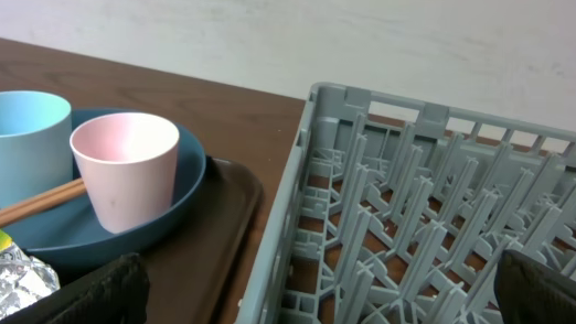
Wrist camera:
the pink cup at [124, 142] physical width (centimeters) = 6.8
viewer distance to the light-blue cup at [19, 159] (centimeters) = 25.7
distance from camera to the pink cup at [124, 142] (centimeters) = 30.3
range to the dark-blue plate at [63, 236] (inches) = 11.1
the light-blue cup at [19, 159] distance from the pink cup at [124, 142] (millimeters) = 71
